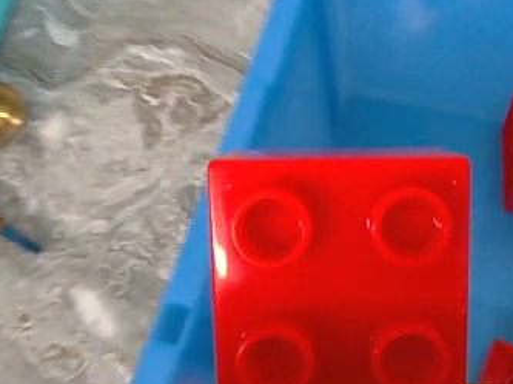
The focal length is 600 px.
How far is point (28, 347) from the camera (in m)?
0.281
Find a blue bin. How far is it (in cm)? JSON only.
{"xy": [410, 23], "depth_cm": 26.7}
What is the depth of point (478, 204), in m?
0.294
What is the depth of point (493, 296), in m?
0.275
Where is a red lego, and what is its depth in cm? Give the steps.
Position in the image: (341, 253)
Endpoints: (217, 358), (466, 358)
Span in pixels = 466 - 217 = 249 px
Actual span ≈ 2.9 cm
Distance from the camera = focal length × actual span / span in pixels = 600 × 2.9 / 249 = 7.0 cm
